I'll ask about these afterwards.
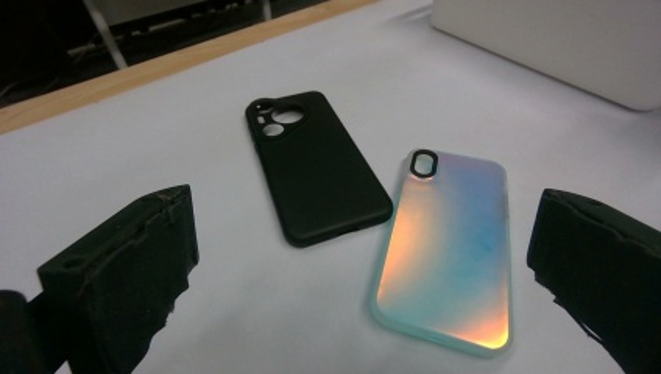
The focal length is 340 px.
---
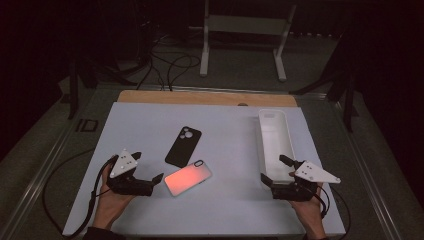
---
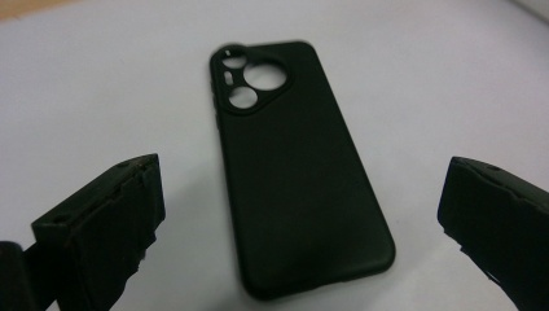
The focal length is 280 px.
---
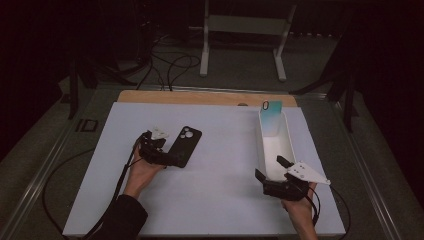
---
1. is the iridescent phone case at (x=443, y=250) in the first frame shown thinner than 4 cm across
Nope.
